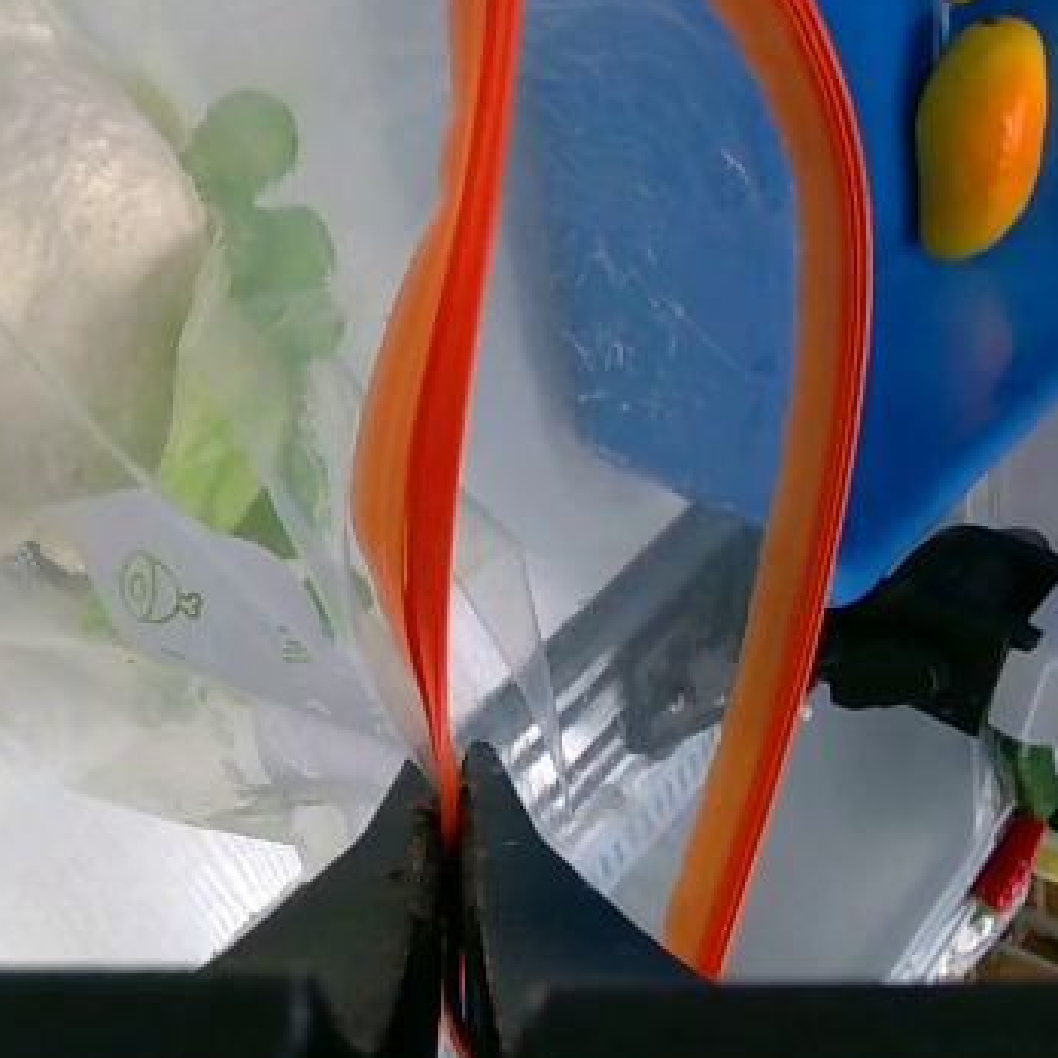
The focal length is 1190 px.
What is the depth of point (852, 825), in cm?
81.1
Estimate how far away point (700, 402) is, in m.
0.44
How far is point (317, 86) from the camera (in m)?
0.38
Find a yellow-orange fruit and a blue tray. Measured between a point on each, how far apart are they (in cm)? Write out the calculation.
Yellow-orange fruit: at (983, 104), depth ≈ 59.8 cm
Blue tray: at (652, 141), depth ≈ 39.8 cm
Difference across the image ≈ 22.3 cm
Depth difference = 59.8 − 39.8 = 20.0 cm
Total distance = √(difference across the image² + depth difference²) = √(22.3² + 20.0²) = 30.0 cm
